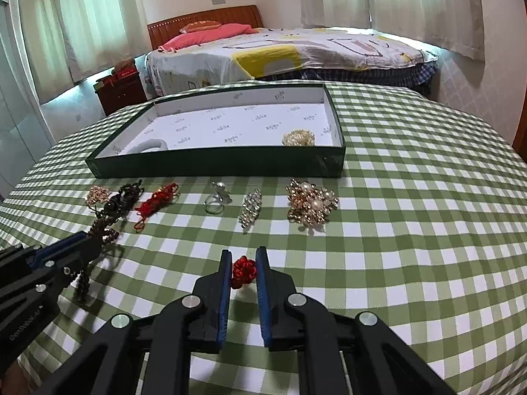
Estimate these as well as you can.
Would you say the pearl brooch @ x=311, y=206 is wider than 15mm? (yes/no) Yes.
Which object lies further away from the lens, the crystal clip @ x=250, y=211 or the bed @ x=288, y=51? bed
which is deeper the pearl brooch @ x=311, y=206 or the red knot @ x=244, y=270 pearl brooch
